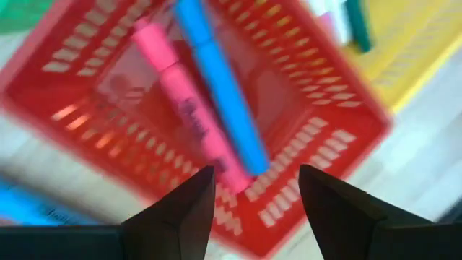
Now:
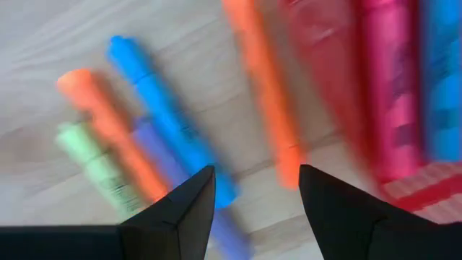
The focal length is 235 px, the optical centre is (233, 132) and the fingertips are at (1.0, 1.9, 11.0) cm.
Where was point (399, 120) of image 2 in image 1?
[214, 153]
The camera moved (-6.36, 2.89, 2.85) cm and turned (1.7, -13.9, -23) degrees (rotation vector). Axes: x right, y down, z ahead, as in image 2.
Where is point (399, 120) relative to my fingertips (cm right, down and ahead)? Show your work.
Match in image 1: (214, 153)
Lens distortion: small
With the camera's turn undone = (214, 153) rotated by (-1.7, 13.9, 23) degrees = (262, 162)
Disparity in x = 262 - 399 = -137 px
Pixels from centre = 262 - 233 = 29 px
Depth = (focal length × move right - pixels from centre × move ahead) / disparity = (235 × (-6.36) - 29 × 2.85) / (-137) = (-1494.6 - 82.65) / (-137) = -1577.25 / (-137) = 11.5 cm
Right of the camera ≈ 8.3 cm
Down from the camera ≈ -0.6 cm
Offset = (right, down, depth) - fingertips = (8.3, -0.6, 11.5) - (1.0, 1.9, 11.0) = (7.3, -2.5, 0.5) cm
If I closed now, would that point be between the fingertips? no
